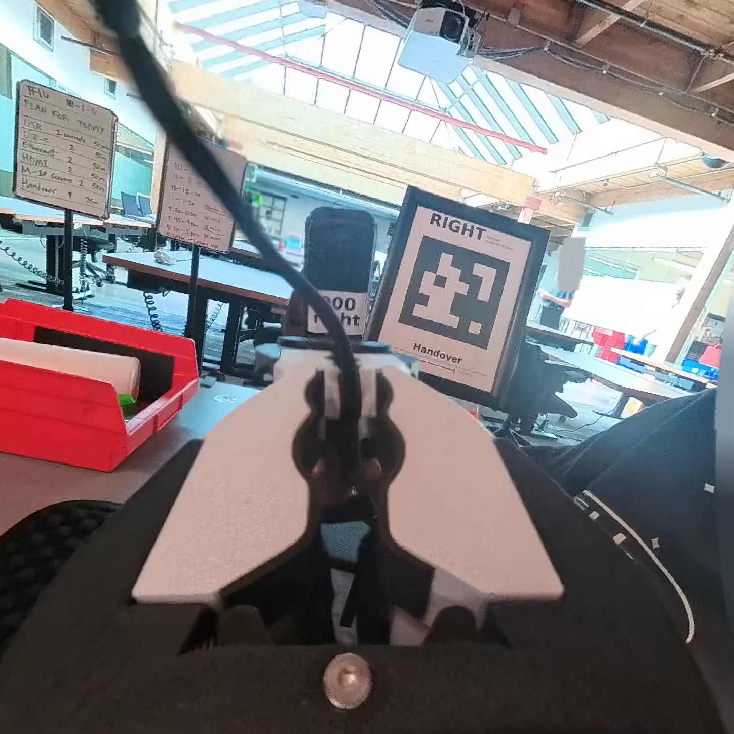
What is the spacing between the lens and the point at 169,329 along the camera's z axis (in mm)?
3544

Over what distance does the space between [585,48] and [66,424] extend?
197.76 inches

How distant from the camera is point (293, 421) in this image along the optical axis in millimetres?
98

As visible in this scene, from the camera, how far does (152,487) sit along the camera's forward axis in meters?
0.078

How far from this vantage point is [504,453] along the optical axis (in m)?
0.090

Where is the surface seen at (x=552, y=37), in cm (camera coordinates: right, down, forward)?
(159.9, -282.8, 388.8)

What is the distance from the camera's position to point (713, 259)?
4519mm

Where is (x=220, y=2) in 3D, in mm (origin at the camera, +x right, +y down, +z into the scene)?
(-1656, -4030, 4885)

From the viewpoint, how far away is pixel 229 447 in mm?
89

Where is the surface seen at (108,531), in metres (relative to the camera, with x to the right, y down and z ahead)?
(-0.046, 0.030, 0.069)

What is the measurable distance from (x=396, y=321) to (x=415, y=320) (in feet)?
0.099

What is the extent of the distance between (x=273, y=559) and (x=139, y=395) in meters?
0.581

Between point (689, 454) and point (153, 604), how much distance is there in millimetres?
349

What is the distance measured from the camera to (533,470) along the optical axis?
3.35 inches

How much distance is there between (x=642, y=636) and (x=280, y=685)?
0.164 ft

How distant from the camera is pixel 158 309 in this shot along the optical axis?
4.154 metres

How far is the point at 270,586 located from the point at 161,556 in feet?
0.063

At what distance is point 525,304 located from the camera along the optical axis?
2.245 ft
